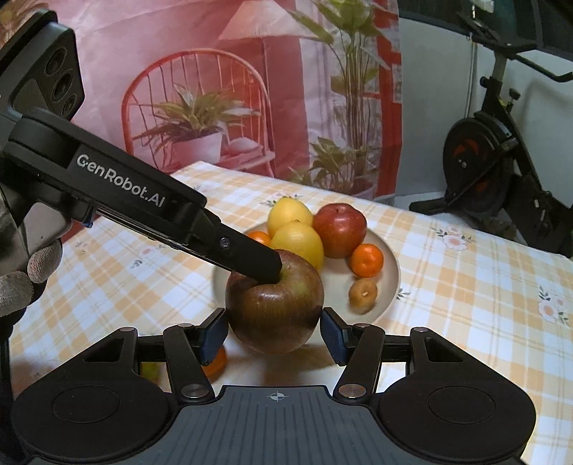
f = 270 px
Along the viewing direction, how far away is the spot at pixel (133,104)?
Close to 543 millimeters.
Along the viewing direction, how far away is the spot at pixel (226,37)?
Close to 516 millimeters.
Along the viewing direction, how far away is the spot at pixel (411,350)?
Close to 74 millimeters.
Along the viewing direction, how far away is the spot at pixel (189,52)?
Close to 512 millimeters.
Along the viewing direction, how far away is the spot at pixel (466,234)?
Close to 321 millimeters.
